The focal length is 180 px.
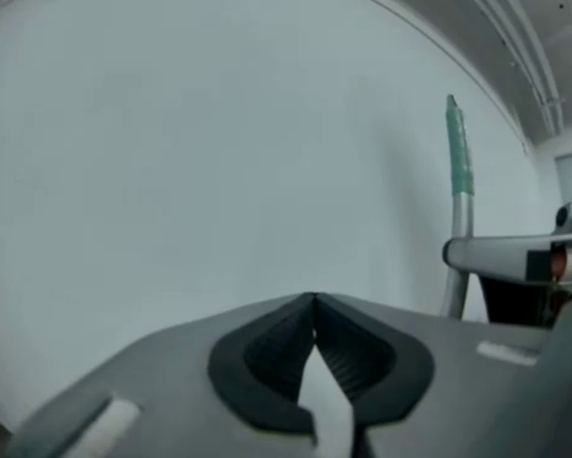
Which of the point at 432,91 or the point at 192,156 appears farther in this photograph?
the point at 432,91

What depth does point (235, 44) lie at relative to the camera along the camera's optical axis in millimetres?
281

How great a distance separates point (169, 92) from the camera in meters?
0.26

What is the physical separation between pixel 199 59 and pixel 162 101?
12.0 cm

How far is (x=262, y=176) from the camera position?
0.31 metres

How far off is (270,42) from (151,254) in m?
0.50

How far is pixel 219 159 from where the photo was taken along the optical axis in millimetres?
287

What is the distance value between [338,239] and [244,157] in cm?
22.8

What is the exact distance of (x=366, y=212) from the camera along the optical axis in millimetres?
359

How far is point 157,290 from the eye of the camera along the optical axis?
272 mm

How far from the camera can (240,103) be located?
29.1cm

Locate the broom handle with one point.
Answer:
(461, 179)

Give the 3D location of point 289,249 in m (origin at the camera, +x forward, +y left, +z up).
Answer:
(0.319, -0.006, -0.035)

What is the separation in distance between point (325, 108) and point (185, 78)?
0.29 metres

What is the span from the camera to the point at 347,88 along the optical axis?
13.72 inches

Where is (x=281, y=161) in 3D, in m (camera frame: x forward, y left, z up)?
(0.313, 0.010, 0.120)

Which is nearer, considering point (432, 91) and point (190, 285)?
point (190, 285)
